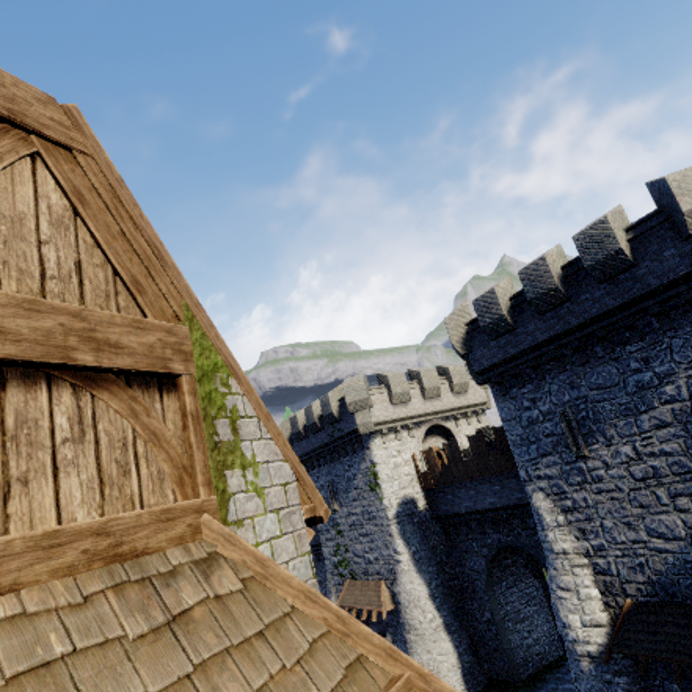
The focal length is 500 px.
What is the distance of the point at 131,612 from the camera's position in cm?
256

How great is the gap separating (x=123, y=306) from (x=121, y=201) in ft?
2.71

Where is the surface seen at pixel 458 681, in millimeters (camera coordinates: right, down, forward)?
(5742, 16953, 26118)

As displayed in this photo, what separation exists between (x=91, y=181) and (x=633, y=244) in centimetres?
1625

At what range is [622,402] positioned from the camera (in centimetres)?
1677

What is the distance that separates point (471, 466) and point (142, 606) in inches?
1007

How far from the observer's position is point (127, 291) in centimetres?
357

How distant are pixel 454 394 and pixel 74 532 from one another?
32195 mm

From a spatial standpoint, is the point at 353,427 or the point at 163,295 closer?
the point at 163,295

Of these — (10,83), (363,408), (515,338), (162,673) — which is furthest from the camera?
(363,408)

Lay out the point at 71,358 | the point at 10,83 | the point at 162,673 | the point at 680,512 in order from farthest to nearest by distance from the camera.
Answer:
the point at 680,512
the point at 10,83
the point at 71,358
the point at 162,673

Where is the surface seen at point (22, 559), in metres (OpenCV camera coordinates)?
(-1.49, 0.98, 2.38)

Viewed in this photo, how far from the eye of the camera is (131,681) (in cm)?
230

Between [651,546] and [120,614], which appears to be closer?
[120,614]

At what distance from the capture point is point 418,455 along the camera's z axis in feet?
102

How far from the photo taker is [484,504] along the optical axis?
86.3 feet

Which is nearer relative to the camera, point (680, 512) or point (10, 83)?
point (10, 83)

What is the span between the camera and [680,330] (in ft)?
49.4

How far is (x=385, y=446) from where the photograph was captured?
30136 mm

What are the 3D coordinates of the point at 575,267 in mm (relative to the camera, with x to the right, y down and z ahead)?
(7953, -2738, 17212)

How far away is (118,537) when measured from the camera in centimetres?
281

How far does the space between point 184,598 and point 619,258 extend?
53.6ft

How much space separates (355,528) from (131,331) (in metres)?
30.9
